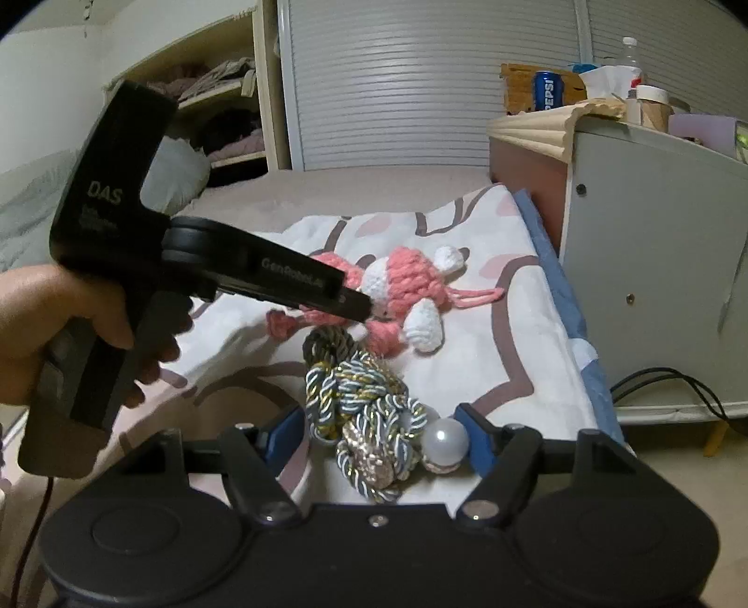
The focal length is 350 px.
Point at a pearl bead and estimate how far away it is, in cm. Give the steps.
Location: (444, 440)
Edges: (420, 442), (469, 442)
Size in pixels = 469 - 420 = 49 px
Physical size ≈ 1.7 cm
Depth = focal length * physical size / size in pixels = 350 * 1.7 / 49 = 12.1 cm
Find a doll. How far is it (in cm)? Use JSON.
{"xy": [402, 290], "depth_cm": 21.7}
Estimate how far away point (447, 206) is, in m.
0.387
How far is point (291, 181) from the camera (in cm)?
86.6
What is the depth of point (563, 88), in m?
0.477
